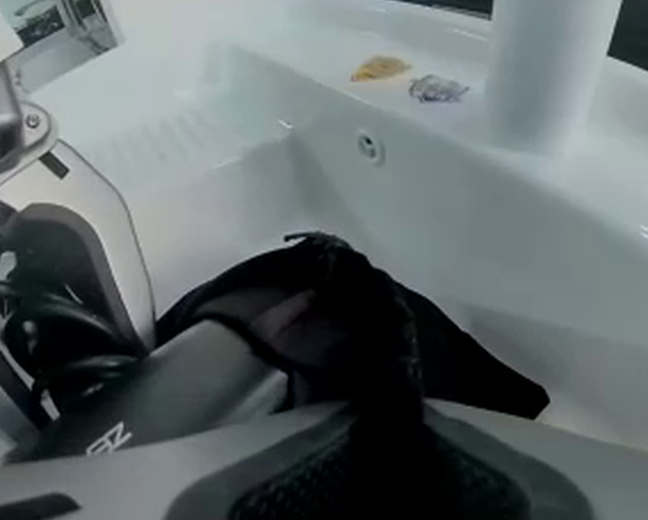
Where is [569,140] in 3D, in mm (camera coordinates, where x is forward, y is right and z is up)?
(135, 119, 58)

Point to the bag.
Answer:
[341, 325]

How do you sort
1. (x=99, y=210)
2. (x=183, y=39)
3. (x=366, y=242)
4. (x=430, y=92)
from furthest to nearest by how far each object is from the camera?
1. (x=183, y=39)
2. (x=366, y=242)
3. (x=430, y=92)
4. (x=99, y=210)

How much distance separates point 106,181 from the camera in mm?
151

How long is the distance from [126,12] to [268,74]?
0.241 meters

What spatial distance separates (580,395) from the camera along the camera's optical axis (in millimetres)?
169

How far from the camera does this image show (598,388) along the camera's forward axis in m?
0.155

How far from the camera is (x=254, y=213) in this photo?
0.311 metres

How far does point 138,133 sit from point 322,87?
21.9cm

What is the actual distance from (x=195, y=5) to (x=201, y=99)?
0.498 feet

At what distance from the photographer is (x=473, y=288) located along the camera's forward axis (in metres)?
0.209

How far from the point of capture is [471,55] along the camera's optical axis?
0.654 feet

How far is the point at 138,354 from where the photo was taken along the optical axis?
0.519ft

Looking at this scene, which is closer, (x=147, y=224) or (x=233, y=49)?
(x=147, y=224)

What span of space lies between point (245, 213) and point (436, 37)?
0.216 m

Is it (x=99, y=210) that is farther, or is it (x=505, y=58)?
(x=99, y=210)

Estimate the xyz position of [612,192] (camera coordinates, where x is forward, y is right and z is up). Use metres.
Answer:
(0.120, 0.129, 0.029)

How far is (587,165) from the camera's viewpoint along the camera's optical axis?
131mm
